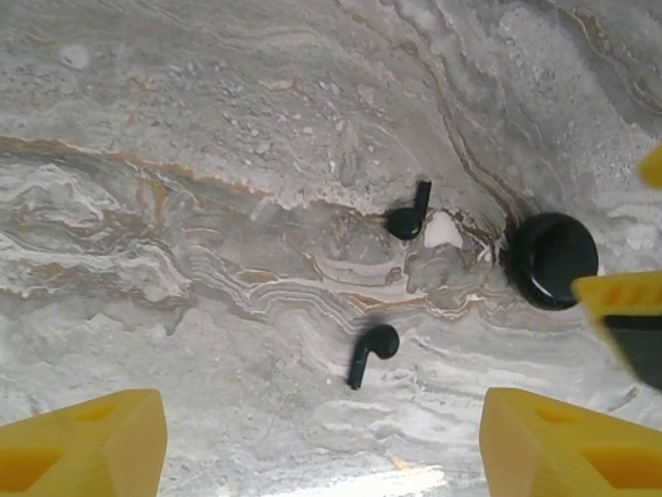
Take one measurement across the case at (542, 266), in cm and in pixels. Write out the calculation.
True span ≈ 4.5 cm
Endpoints: (519, 290), (583, 227)
Span in the image = √((583 - 519)² + (290 - 227)²) = 90 px
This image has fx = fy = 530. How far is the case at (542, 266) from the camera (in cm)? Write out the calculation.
Distance = focal length · true span / span in the image = 530 · 4.5 / 90 = 26.5 cm
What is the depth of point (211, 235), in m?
0.222
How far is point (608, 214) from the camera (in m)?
0.294
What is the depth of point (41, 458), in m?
0.069
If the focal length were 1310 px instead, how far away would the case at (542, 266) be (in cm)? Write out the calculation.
Distance = focal length · true span / span in the image = 1310 · 4.5 / 90 = 65.5 cm
